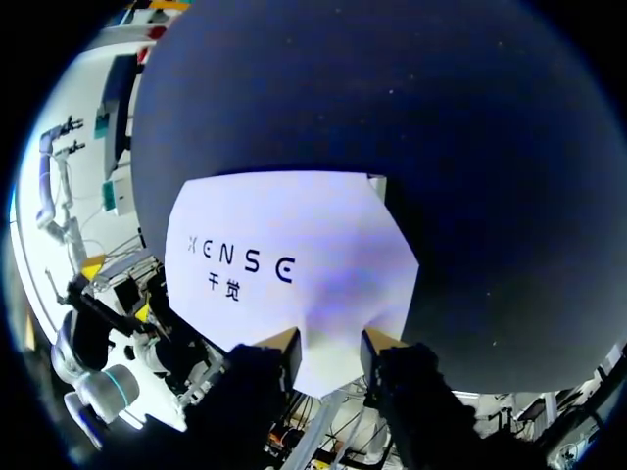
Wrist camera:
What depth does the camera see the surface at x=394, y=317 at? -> around 12.0 centimeters
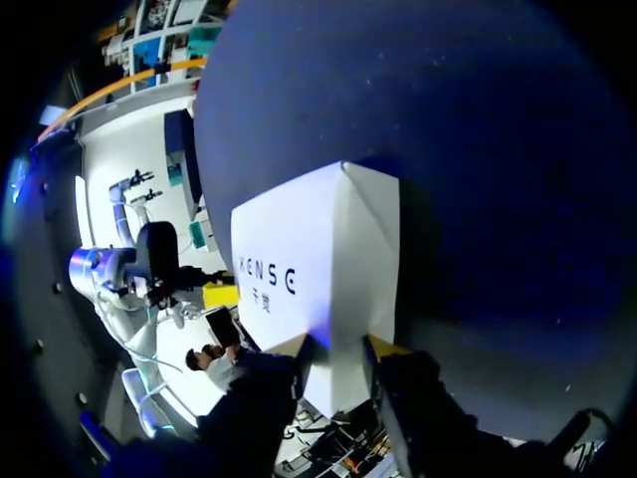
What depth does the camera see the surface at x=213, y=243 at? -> around 246.1 centimeters
